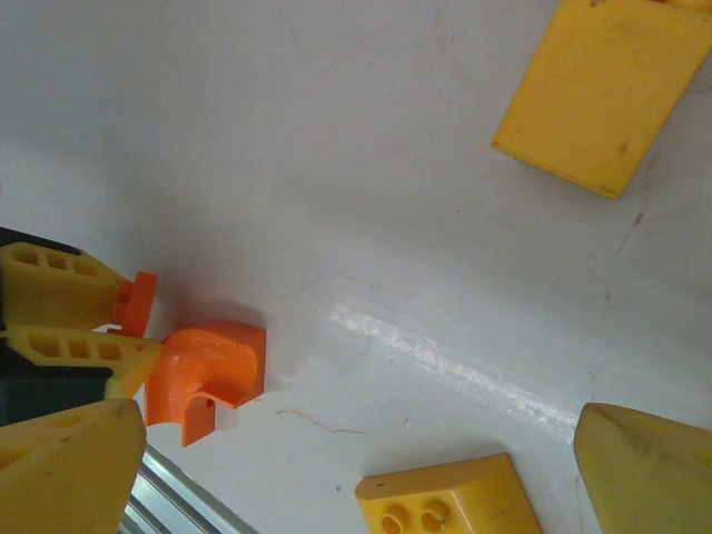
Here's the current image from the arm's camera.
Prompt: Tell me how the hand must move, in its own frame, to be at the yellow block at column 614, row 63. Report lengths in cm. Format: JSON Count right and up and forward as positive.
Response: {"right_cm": 5.4, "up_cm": 6.9, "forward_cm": 3.5}

